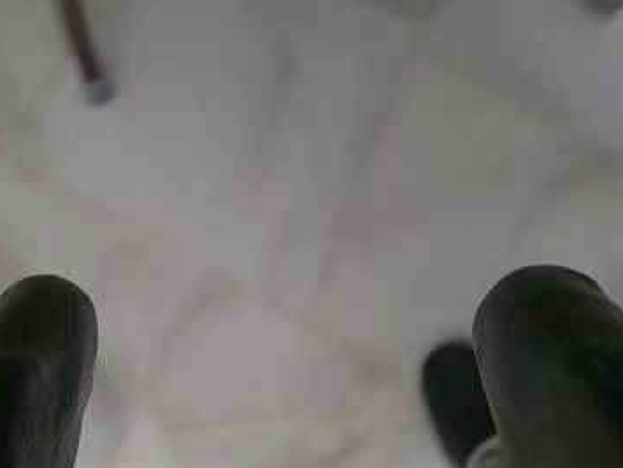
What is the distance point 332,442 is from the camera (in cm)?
61.5

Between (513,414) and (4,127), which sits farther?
(4,127)

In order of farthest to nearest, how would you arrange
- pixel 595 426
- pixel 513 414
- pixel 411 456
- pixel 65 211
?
pixel 65 211
pixel 411 456
pixel 513 414
pixel 595 426

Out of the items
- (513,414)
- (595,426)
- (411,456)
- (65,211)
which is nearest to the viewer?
(595,426)

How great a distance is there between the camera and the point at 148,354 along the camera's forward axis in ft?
2.12

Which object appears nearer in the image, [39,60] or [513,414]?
[513,414]

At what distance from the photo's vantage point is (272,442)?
0.62 metres

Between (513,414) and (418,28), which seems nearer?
(513,414)

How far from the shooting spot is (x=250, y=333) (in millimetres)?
633

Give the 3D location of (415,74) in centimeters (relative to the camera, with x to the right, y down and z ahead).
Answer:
(8.5, -13.4, 63.2)

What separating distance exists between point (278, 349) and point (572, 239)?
0.847 ft

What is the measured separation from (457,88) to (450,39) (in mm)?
42

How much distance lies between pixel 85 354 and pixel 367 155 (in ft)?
1.80

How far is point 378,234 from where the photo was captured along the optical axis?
0.62m

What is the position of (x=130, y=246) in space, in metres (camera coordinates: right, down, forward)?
(-0.167, 0.011, 0.654)

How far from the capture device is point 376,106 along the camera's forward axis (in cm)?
63.4

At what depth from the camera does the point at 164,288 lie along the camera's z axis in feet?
2.12

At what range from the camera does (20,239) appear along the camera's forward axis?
67.2cm

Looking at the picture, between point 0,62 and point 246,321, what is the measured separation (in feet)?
1.17

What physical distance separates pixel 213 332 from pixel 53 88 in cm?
28.0

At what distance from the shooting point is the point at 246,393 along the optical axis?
0.63m

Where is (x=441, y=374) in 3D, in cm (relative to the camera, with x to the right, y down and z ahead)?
(10.5, 11.6, 60.3)

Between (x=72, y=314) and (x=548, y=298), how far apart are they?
0.06 metres
